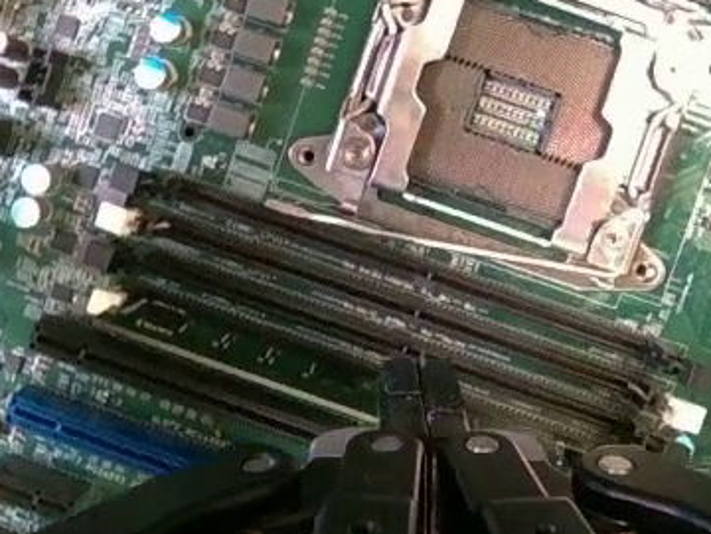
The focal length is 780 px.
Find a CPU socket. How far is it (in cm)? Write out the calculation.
Location: (522, 91)
Edges: (357, 67), (668, 149)
Size in pixels = √((668 − 357)² + (149 − 67)²) = 322 px
Physical size ≈ 8.2 cm
Distance = focal length × physical size / size in pixels = 780 × 8.2 / 322 = 19.9 cm
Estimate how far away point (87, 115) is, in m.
0.209
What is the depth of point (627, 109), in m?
0.198
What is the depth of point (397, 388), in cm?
13.8
